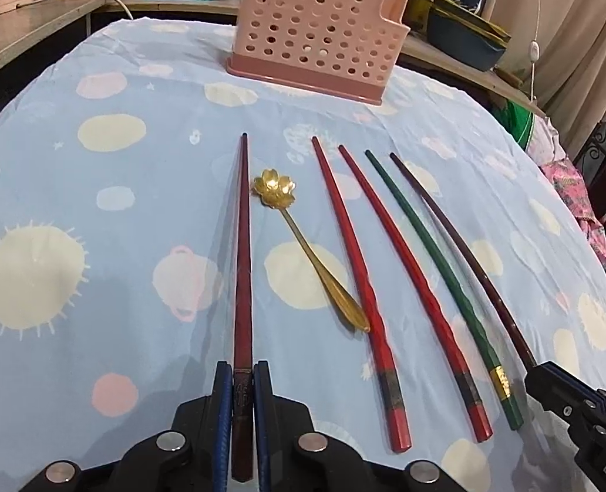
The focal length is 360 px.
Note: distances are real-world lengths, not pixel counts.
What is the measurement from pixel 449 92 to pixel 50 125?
607 mm

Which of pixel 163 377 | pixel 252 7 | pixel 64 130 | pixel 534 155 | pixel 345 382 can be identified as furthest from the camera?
pixel 534 155

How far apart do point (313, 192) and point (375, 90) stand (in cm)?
22.6

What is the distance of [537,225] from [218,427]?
379 mm

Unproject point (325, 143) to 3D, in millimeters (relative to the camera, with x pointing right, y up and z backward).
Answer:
(20, 85, -292)

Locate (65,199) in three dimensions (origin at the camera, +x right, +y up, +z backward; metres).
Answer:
(-0.137, 0.030, -0.178)

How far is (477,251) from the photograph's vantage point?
0.843 ft

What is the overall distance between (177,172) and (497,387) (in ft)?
0.778

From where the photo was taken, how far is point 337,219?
0.754ft

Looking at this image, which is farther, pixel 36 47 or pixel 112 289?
pixel 36 47

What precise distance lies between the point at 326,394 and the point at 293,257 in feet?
0.254

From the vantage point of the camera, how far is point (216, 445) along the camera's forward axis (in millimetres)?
71

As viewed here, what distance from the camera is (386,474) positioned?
67mm

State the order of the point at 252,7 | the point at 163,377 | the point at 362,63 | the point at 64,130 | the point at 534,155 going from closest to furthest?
1. the point at 163,377
2. the point at 64,130
3. the point at 252,7
4. the point at 362,63
5. the point at 534,155

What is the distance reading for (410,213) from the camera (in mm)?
256

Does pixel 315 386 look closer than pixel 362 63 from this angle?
Yes

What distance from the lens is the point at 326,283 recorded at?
7.51 inches

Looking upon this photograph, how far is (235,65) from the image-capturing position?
1.147 ft

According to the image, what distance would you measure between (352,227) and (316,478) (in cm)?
17.6

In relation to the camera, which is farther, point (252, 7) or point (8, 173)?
point (252, 7)

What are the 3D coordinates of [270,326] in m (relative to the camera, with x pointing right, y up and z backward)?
(-0.015, -0.038, -0.165)

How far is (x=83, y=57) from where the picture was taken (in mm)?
315

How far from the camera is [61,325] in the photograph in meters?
0.131
